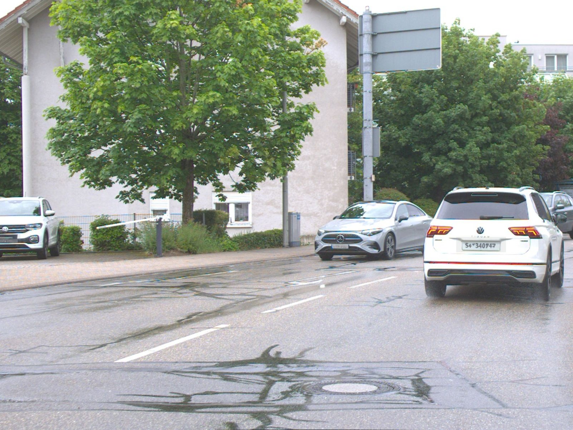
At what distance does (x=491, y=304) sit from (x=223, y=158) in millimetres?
16107

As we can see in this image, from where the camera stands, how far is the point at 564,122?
62273 mm

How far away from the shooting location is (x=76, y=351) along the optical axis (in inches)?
468

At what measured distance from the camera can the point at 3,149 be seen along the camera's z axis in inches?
3086

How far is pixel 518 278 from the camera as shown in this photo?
16.7 m

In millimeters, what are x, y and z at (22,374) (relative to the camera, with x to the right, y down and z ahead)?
(-2209, 1332, 10324)

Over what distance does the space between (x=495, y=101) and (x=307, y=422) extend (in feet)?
140

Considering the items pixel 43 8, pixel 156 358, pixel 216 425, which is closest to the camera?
pixel 216 425

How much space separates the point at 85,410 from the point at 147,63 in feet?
77.8

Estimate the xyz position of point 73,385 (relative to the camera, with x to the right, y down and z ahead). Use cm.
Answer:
(-168, 134, 973)

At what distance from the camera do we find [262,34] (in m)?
31.2

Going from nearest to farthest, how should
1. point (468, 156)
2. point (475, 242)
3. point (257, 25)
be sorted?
point (475, 242) → point (257, 25) → point (468, 156)

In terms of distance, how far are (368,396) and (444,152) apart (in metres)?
41.7

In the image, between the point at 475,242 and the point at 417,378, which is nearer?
the point at 417,378

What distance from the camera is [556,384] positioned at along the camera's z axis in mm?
10046

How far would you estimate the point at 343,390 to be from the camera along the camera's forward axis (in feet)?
32.1

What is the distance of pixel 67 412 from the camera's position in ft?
27.7

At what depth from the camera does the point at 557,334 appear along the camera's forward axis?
13941mm

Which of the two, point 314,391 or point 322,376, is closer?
point 314,391

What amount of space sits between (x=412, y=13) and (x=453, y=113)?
13.5 m

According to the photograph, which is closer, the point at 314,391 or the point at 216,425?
the point at 216,425

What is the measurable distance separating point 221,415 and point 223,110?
76.9ft

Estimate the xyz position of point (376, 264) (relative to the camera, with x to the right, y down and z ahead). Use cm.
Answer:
(197, 106, 2675)
